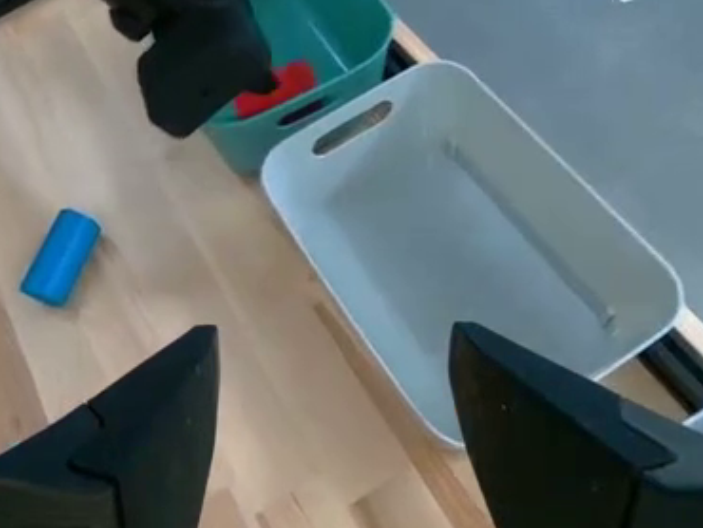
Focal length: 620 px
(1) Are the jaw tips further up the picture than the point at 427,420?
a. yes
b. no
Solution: a
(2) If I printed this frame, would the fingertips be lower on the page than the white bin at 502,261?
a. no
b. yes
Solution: b
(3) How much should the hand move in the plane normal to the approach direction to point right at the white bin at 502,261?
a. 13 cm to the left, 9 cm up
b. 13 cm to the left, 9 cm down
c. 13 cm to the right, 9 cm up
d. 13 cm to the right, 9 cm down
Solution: d
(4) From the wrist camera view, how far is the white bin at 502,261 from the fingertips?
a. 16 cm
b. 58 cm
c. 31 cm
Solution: c
